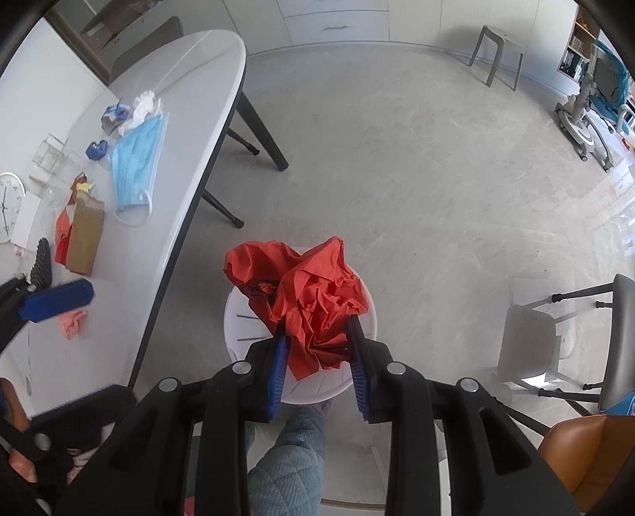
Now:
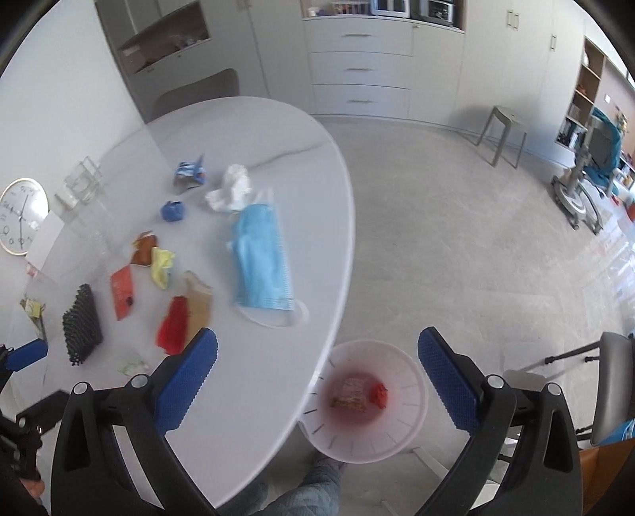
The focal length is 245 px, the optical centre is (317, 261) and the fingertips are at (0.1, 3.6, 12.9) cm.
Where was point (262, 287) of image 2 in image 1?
[124, 186]
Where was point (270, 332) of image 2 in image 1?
[132, 230]
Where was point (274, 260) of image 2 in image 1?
[143, 161]
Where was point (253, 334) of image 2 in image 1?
[126, 235]
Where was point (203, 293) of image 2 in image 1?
[95, 208]
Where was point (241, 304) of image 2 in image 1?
[117, 210]
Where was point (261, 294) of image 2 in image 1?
[123, 192]
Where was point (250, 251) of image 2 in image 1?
[119, 156]
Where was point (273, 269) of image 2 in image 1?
[138, 168]
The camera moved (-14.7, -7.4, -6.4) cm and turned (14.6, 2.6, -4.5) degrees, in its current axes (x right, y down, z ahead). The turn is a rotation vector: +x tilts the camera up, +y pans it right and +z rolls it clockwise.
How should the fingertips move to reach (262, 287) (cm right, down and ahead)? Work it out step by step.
In image 1: (124, 186)
Lens distortion: too large to triangulate
Estimated depth ≈ 26.0 cm
Right of the camera = (x - centre x) * depth / focal length = (262 - 317) * 26.0 / 245 = -5.8 cm
Down from the camera = (y - centre y) * depth / focal length = (287 - 261) * 26.0 / 245 = 2.8 cm
From the fingertips = (right, down, depth) - fingertips = (-5.8, 2.8, 26.0) - (0.1, 3.6, 12.9) = (-5.9, -0.8, 13.1) cm
Would closing now pinch that exact spot? no
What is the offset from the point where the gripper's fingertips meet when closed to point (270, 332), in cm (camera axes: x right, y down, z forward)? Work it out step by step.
In image 1: (132, 230)
Lens distortion: too large to triangulate
Estimated depth ≈ 25.9 cm
Right of the camera ≈ -5.2 cm
Down from the camera ≈ 7.7 cm
From the fingertips = (right, down, depth) - fingertips = (-5.2, 7.7, 25.9) - (0.1, 3.6, 12.9) = (-5.3, 4.1, 13.0) cm
Would closing now pinch that exact spot? no
